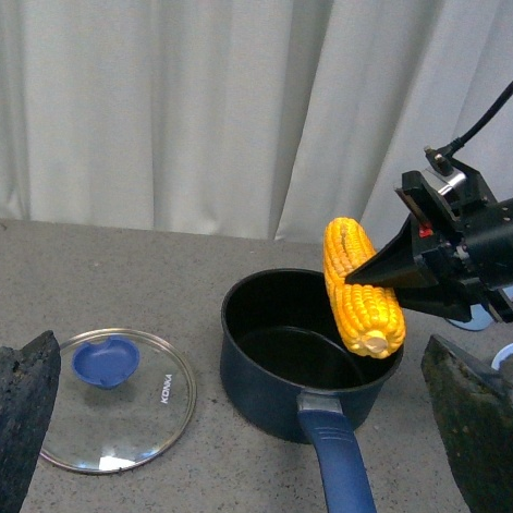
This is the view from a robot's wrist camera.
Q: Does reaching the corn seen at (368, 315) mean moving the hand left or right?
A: For the corn seen at (368, 315), it's right.
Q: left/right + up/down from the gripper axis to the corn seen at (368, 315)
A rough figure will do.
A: Move 11 cm right and 12 cm down.
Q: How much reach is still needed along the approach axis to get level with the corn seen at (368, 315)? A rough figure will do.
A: That'd be 17 cm.
